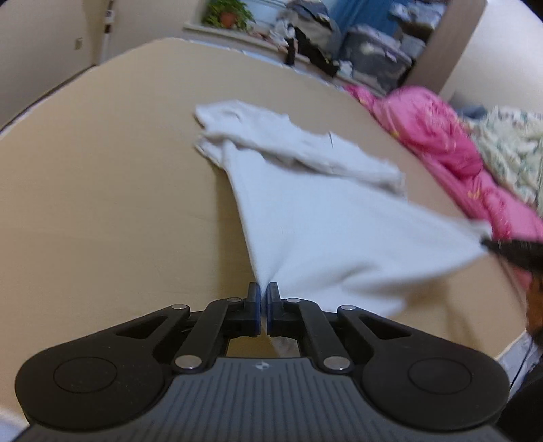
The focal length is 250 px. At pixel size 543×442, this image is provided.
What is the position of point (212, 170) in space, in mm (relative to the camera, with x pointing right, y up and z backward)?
(-75, 83, -371)

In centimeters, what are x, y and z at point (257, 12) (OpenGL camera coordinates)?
(-4.6, 206.8, -183.0)

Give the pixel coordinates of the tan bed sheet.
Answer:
(102,204)

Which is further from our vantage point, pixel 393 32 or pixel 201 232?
pixel 393 32

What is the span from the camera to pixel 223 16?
1.626 meters

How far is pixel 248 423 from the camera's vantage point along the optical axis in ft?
0.134

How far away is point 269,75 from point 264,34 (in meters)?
1.338

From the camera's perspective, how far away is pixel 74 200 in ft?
0.797

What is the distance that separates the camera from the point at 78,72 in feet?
4.194

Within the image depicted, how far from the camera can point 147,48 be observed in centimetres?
75.7

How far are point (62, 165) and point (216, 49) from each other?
3.629 feet

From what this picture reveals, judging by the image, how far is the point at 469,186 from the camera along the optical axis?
89.3 cm

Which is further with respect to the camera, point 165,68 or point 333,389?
point 165,68

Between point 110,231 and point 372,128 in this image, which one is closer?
point 110,231

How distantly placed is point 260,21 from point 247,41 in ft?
1.908

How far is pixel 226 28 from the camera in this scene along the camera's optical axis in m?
1.692

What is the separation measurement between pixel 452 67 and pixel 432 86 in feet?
1.134

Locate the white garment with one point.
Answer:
(326,231)

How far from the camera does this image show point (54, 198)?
232 mm
